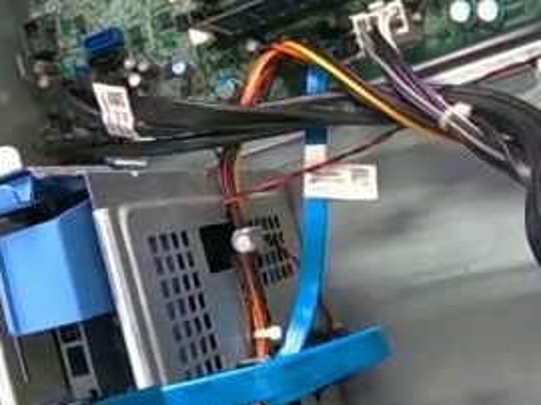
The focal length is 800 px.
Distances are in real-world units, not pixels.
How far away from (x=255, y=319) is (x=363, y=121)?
76 millimetres

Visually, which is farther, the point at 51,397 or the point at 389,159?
the point at 389,159

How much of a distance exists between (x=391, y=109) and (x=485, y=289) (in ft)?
0.34

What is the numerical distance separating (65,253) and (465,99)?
0.429 feet

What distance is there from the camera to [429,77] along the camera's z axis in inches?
12.12

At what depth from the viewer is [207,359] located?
9.39 inches

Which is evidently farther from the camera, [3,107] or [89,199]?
[3,107]

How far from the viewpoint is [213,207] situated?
0.27 meters

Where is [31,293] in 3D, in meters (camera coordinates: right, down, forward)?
(-0.062, 0.023, 0.203)

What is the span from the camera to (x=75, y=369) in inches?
8.04

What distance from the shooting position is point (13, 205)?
198mm

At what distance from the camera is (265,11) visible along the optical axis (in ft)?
1.00

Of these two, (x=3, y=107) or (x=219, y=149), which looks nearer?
(x=219, y=149)

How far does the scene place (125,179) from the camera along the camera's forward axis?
0.23 m

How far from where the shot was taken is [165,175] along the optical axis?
0.25 m

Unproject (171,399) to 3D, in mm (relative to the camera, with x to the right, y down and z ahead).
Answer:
(-20, 39, 157)
